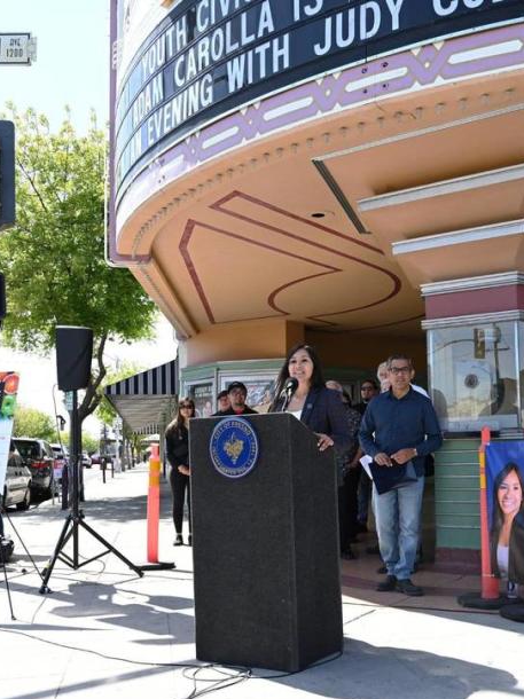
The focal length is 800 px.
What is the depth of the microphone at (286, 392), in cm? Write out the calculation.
Edge pixels: (293, 378), (276, 411)
True size across the view ≈ 26.6 cm
Size in the image = √((293 - 276)² + (411 - 378)²) = 37 px
Depth = focal length · true size / size in the image = 800 · 26.6 / 37 = 575.1 cm
